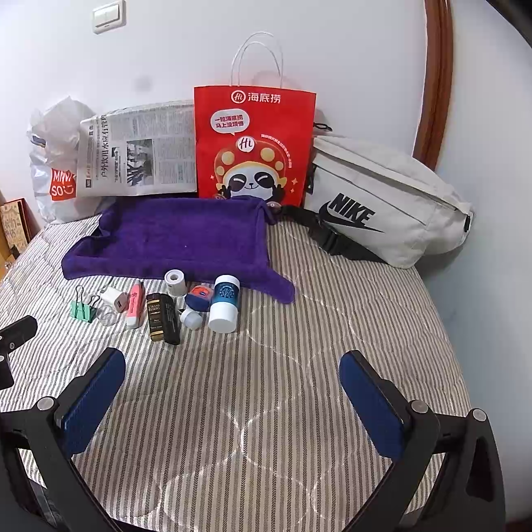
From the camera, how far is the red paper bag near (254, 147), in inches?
17.4 in
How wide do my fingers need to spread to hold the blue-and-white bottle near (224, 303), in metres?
0.036 m
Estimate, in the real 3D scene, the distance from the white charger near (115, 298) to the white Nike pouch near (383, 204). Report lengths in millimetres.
462 mm
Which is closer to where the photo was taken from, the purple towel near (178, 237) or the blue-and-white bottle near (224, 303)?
the blue-and-white bottle
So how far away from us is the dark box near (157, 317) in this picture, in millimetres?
332 mm
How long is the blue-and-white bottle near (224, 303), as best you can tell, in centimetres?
8.1 cm
